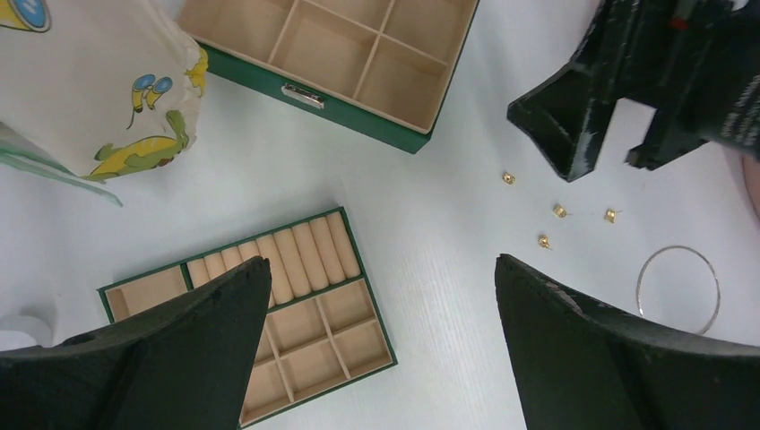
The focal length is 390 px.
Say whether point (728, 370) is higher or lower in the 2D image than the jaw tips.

Point (728, 370) is lower in the 2D image.

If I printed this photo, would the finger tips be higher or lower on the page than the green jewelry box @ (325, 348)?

The finger tips are higher in the photo.

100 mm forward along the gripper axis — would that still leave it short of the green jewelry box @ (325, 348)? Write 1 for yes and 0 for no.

0

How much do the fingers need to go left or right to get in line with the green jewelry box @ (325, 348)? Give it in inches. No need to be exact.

From here, 2 in left.

